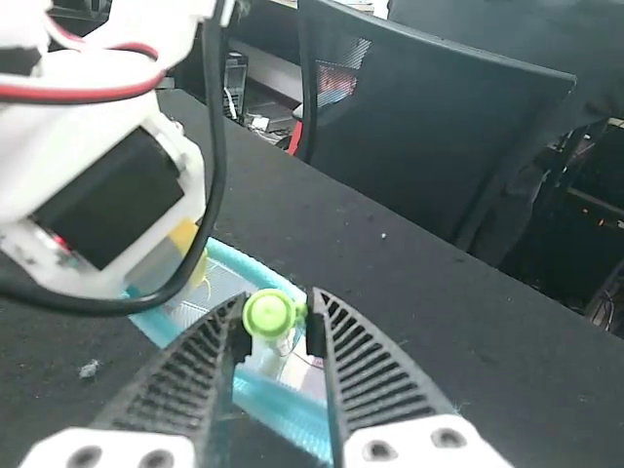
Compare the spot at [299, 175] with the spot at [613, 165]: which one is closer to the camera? spot at [299, 175]
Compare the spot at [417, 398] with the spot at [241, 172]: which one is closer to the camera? spot at [417, 398]
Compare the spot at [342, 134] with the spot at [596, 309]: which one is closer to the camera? spot at [342, 134]
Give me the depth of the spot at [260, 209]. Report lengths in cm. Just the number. 44.2
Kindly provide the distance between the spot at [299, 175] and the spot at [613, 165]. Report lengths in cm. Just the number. 100.2
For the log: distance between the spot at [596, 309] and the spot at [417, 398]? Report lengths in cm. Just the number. 145.9
